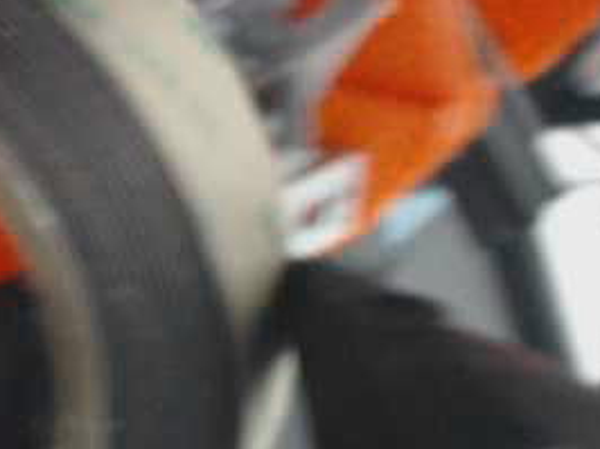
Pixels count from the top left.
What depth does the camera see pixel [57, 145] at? 12.7 cm
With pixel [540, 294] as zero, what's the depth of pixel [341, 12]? -64.3 cm
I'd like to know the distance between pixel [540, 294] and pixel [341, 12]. 66.3 cm
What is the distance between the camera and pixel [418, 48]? 28.0 cm
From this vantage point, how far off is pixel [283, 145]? 25.1 cm
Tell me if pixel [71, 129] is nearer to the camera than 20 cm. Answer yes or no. yes
